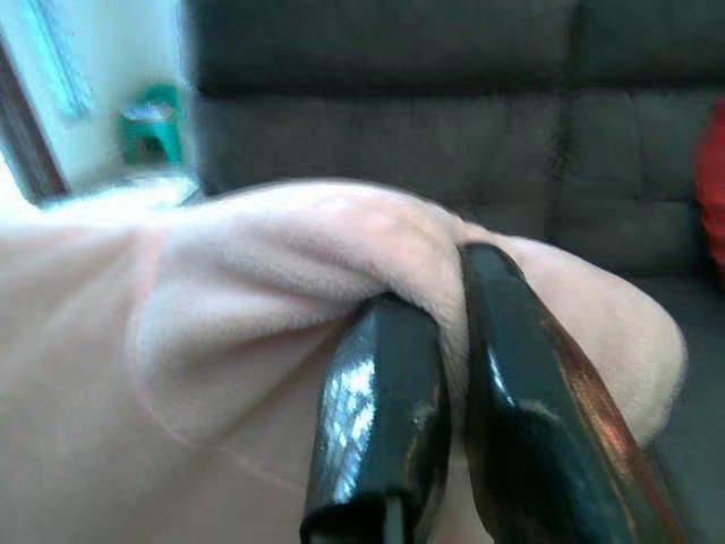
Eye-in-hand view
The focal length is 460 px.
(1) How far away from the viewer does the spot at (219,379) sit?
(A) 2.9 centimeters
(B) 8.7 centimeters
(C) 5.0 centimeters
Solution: (B) 8.7 centimeters
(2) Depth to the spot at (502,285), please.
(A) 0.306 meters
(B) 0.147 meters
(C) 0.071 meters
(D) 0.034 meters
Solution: (C) 0.071 meters
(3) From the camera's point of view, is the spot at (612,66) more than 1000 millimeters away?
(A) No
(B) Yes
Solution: (A) No
